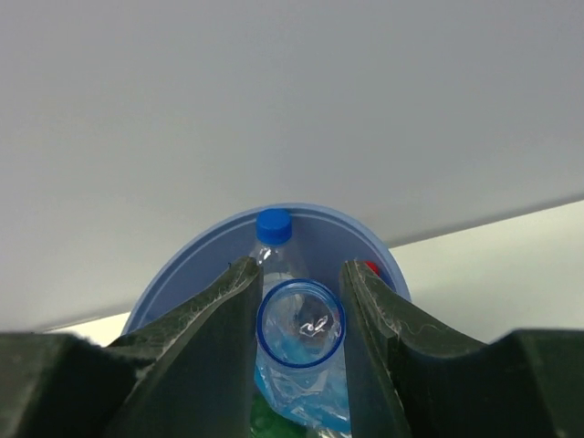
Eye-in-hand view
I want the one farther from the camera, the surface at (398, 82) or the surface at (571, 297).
The surface at (571, 297).
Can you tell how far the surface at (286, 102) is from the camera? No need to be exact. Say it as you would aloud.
Four hundred three millimetres.
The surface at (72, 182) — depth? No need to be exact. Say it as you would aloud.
Four hundred ninety-one millimetres.
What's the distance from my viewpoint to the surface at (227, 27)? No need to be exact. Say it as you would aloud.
Three hundred forty-two millimetres.
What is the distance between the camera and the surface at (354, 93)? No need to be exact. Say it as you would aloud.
Three hundred ninety-five millimetres.
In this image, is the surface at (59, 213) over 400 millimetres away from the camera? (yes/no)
Yes.
